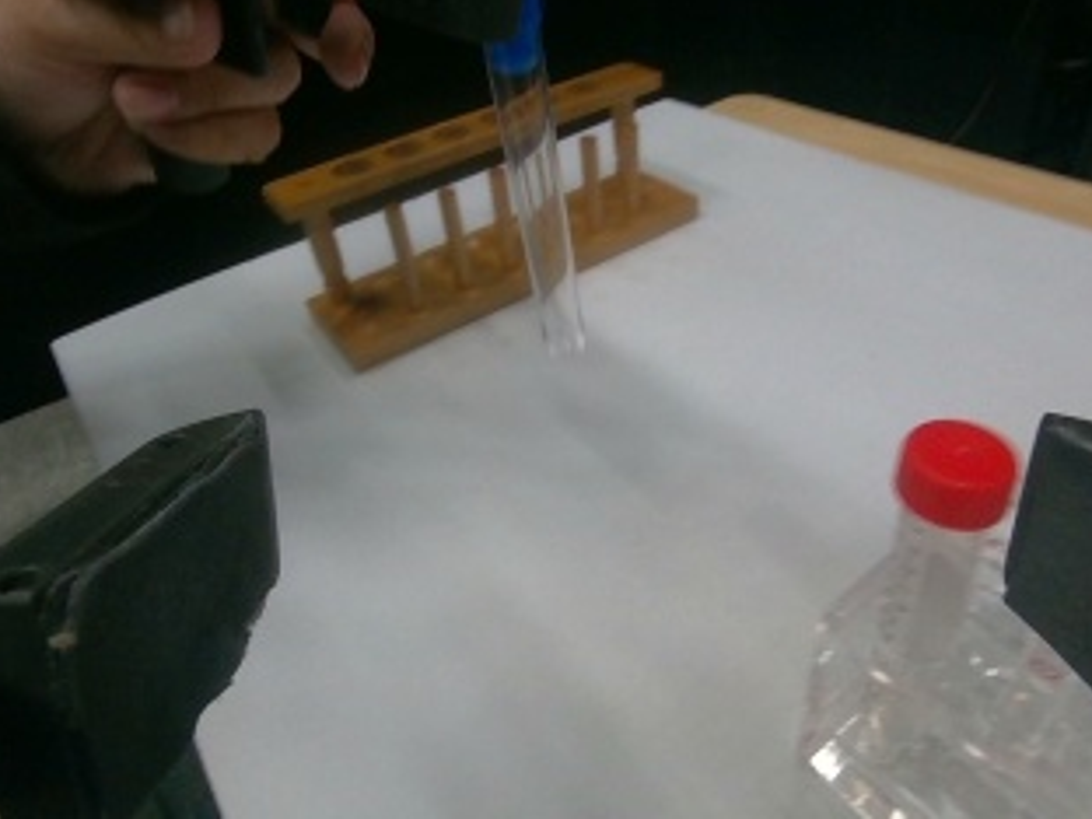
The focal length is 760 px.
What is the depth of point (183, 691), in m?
0.069
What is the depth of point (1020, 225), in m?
0.439
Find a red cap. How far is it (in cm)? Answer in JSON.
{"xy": [957, 460], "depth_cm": 14.1}
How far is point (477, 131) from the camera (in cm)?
41.2
